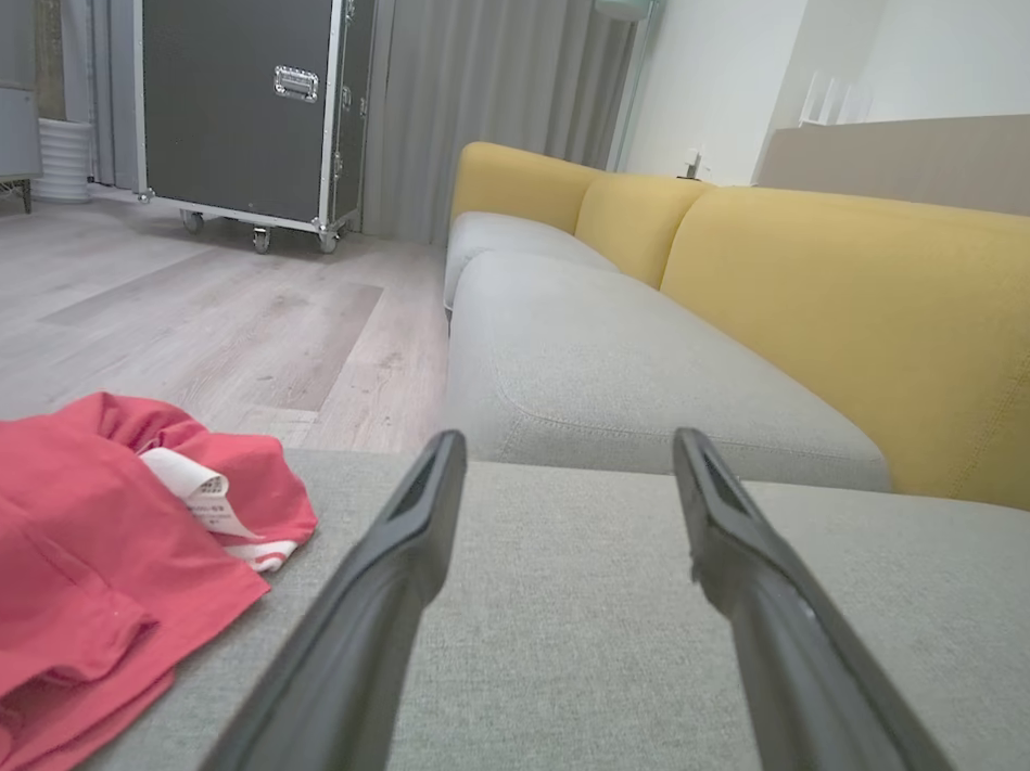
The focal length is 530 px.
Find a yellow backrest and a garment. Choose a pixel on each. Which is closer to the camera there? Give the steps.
Yellow backrest: at (982, 330), depth ≈ 66.9 cm
Garment: at (56, 582), depth ≈ 18.2 cm
Comparison: 18.2 < 66.9
Closer: garment
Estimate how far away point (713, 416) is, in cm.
64.8
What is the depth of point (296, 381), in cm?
124.3
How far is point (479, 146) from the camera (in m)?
2.557
